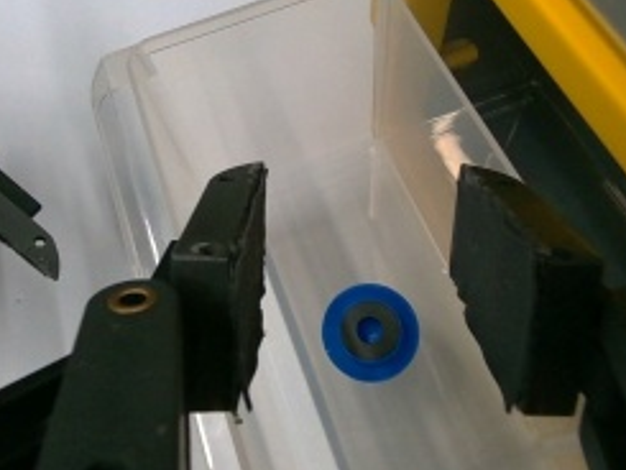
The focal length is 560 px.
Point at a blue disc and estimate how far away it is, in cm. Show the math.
Location: (369, 325)
Edges: (335, 297), (404, 366)
Apparent size = √((404 - 335)² + (366 - 297)²) = 98 px
Actual size ≈ 2.9 cm
Depth = focal length · actual size / apparent size = 560 · 2.9 / 98 = 16.6 cm
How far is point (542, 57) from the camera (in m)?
0.124
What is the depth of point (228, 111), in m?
0.175
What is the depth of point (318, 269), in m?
0.214
